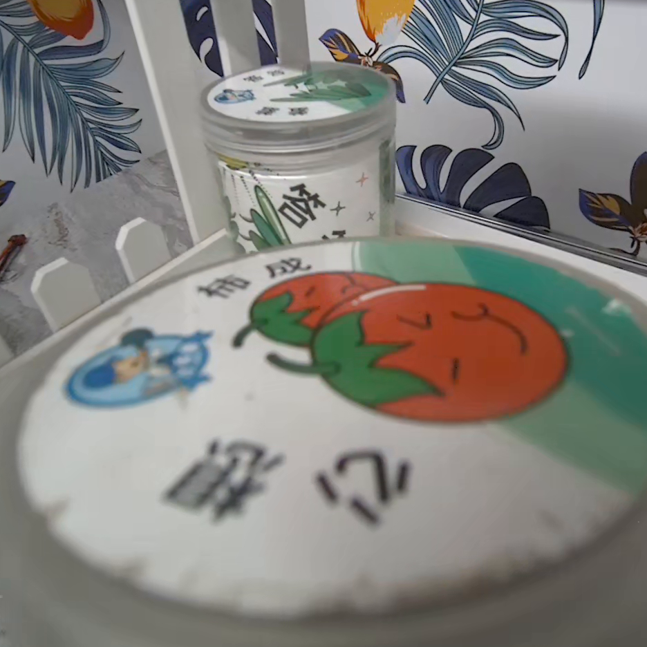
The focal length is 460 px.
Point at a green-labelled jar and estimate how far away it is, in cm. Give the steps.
Position in the image: (302, 158)
Edges: (217, 164), (393, 141)
Span in the image = √((393 − 217)² + (164 − 141)²) = 177 px
Physical span ≈ 7.2 cm
Distance from the camera = focal length × physical span / span in the image = 460 × 7.2 / 177 = 18.7 cm
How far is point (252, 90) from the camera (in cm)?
19.6
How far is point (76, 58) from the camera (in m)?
0.593
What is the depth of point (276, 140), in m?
0.171
